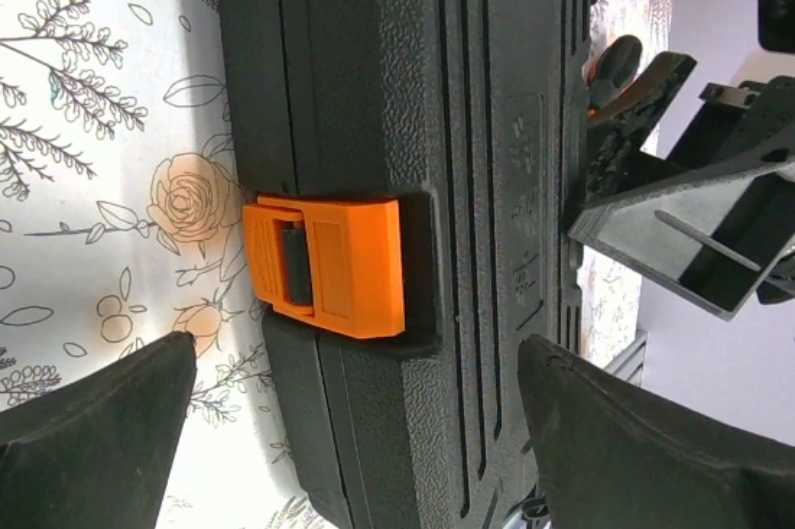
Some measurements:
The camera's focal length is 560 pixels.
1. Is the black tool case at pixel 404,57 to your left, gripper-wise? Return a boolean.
False
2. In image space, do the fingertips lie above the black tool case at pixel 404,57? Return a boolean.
False
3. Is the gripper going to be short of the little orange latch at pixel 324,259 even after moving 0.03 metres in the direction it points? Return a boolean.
False
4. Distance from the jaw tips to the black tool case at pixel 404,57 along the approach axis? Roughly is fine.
4 centimetres
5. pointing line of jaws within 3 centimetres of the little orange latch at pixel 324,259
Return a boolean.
True
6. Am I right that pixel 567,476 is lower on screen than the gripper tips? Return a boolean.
True
